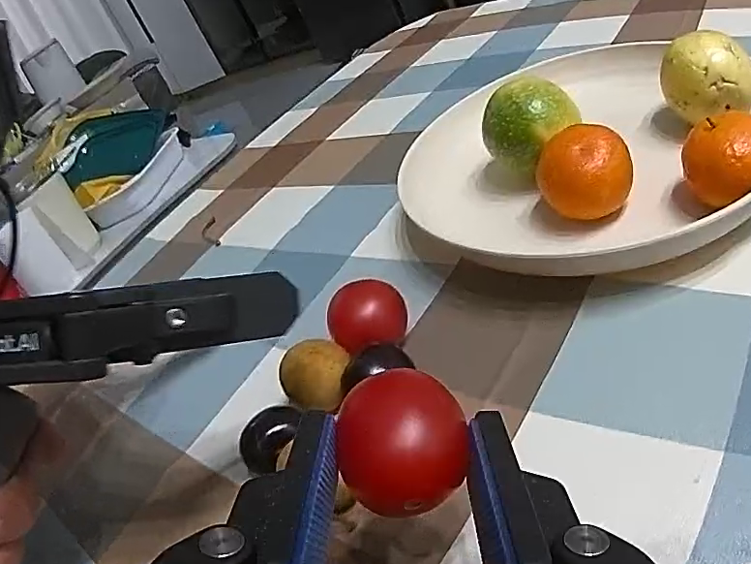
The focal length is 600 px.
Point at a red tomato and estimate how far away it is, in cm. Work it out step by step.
Location: (366, 314)
Edge pixels: (327, 326), (406, 302)
Span in pixels = √((406 − 327)² + (326 − 302)²) = 83 px
True span ≈ 3.1 cm
Distance from the camera = focal length × true span / span in pixels = 600 × 3.1 / 83 = 22.4 cm
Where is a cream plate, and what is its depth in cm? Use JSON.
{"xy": [450, 186], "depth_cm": 30.4}
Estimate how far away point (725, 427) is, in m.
0.15
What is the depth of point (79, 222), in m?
0.75
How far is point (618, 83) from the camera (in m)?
0.32
